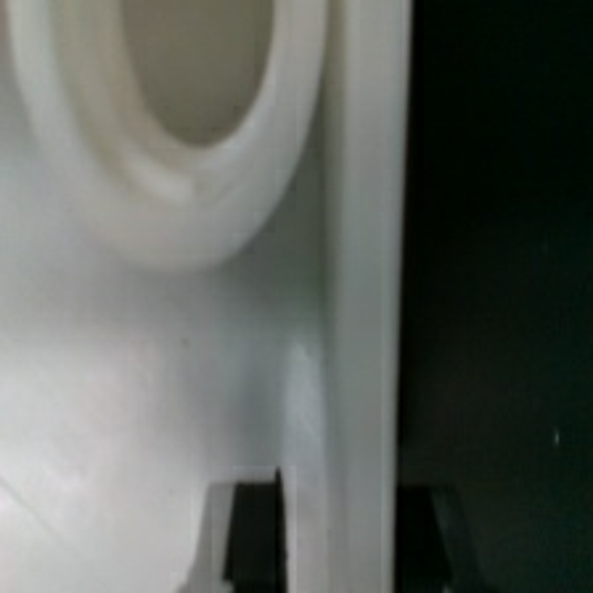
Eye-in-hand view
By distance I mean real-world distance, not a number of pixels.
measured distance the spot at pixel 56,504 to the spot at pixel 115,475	0.6 inches
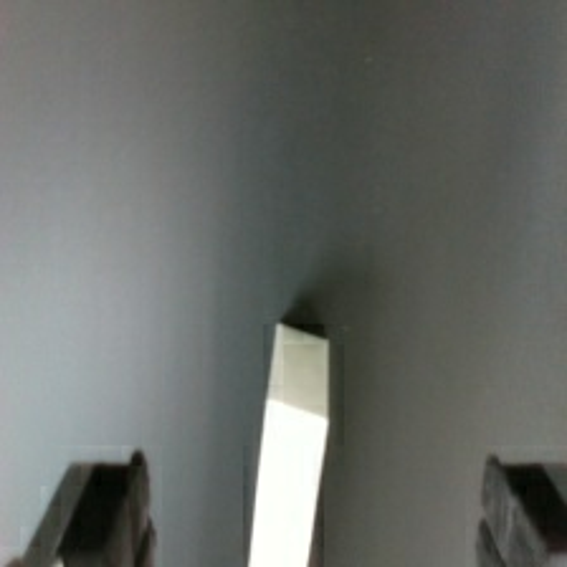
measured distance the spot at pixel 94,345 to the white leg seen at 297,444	3.7 inches
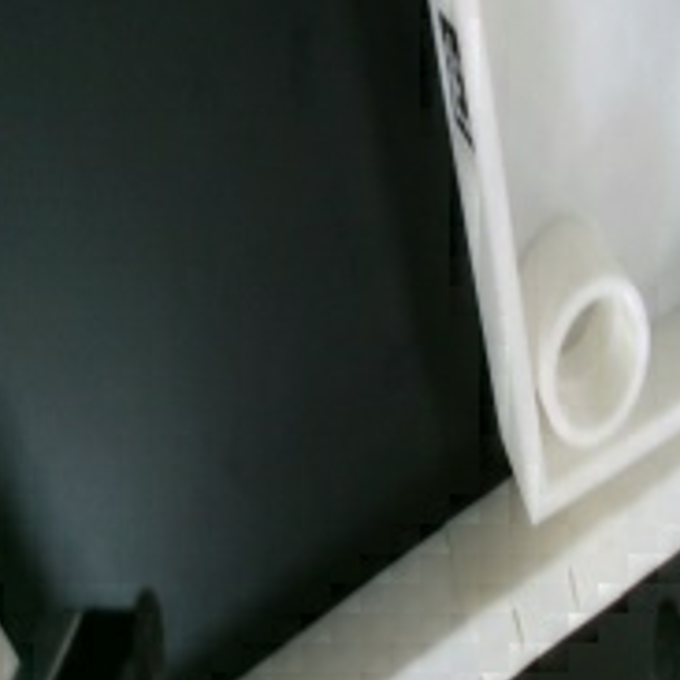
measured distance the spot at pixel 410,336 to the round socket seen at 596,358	2.3 inches
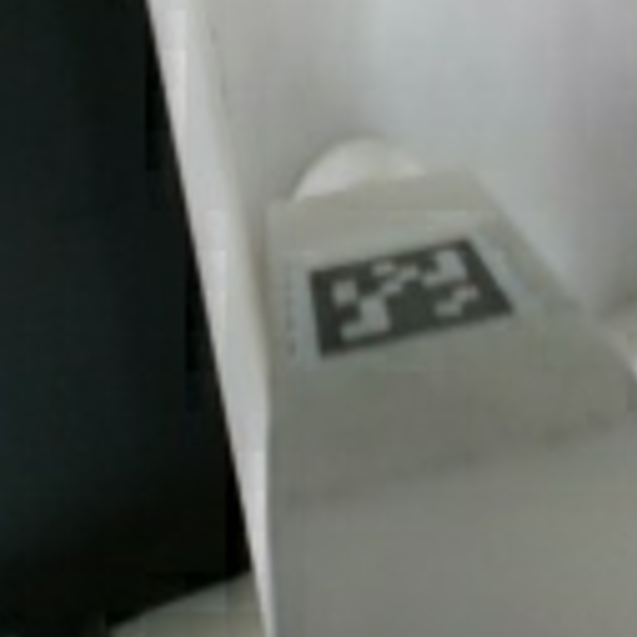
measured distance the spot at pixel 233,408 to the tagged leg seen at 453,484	2.9 inches
